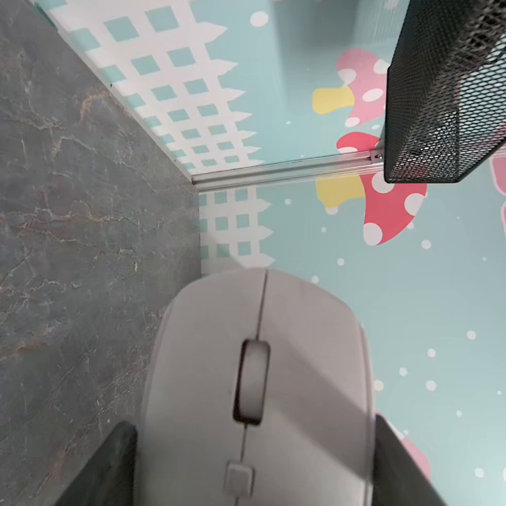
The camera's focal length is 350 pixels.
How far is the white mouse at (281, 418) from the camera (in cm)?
7.9
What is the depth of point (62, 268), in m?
0.32
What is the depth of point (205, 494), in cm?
7.3
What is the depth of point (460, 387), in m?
0.66
